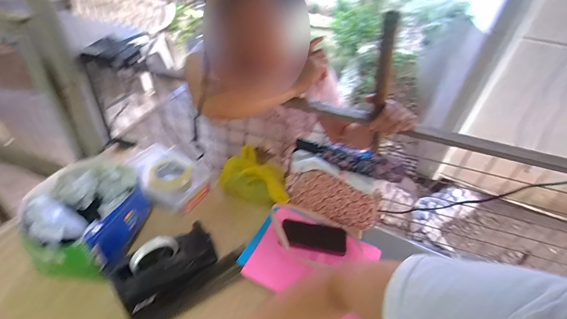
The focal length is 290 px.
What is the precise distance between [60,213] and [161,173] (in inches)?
10.66

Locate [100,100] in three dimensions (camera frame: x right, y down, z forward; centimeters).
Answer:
(-60.5, -19.6, 97.0)

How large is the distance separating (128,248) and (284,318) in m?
0.459

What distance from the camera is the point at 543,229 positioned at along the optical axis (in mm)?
806

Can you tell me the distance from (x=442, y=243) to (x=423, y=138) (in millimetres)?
418

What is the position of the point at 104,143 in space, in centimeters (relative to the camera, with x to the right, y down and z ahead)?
(-62.6, -5.5, 102.5)

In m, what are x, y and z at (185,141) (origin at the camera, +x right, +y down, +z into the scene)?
(-0.312, -0.056, 0.933)

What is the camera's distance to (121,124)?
100.3 cm

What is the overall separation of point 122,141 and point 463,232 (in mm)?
1157

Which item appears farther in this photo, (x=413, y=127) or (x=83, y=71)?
(x=83, y=71)

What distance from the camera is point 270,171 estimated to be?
0.803m

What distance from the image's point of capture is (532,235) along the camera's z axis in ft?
2.718

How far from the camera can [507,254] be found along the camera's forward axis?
874 mm

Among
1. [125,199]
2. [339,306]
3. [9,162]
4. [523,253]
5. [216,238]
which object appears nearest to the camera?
[339,306]

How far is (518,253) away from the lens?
2.831 ft

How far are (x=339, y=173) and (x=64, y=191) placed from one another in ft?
2.226

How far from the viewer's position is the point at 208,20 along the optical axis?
104.3cm

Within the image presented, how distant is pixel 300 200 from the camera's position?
79.6 cm

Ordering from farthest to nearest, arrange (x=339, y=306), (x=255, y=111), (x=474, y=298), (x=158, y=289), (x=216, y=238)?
(x=255, y=111) → (x=216, y=238) → (x=158, y=289) → (x=339, y=306) → (x=474, y=298)

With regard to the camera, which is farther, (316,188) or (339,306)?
(316,188)

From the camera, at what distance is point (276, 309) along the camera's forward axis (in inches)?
17.03

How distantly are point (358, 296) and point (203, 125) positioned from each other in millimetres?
691

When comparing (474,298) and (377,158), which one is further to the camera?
(377,158)
